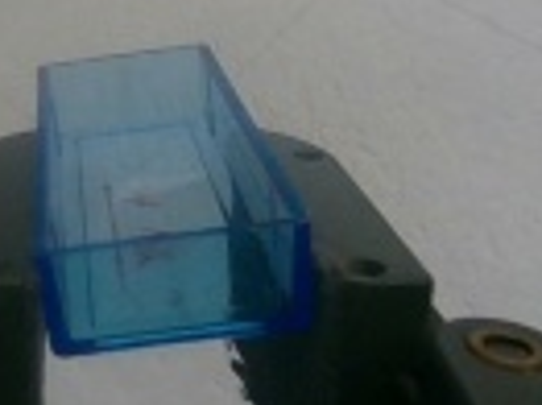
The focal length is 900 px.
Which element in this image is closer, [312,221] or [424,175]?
[312,221]

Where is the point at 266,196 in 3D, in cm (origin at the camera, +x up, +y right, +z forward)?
(0.1, -0.1, 8.9)

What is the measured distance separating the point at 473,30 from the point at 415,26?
0.044 ft

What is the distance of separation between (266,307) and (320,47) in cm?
15.3

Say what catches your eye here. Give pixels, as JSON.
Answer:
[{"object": "blue cap", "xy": [171, 204]}]

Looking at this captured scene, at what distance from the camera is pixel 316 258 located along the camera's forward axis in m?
0.081

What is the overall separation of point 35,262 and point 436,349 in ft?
0.113

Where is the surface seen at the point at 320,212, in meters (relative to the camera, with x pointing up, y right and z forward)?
(-0.001, 0.004, 0.089)

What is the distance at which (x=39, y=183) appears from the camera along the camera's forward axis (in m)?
0.091

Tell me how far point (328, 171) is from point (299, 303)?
0.021 m

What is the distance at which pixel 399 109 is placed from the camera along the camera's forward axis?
0.720ft

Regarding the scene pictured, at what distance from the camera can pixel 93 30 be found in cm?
22.8

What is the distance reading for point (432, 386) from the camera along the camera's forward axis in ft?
0.252

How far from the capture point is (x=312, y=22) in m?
0.232

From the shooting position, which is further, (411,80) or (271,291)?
(411,80)

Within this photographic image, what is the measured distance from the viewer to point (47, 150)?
10.5cm

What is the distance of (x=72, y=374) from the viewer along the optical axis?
18.3 cm
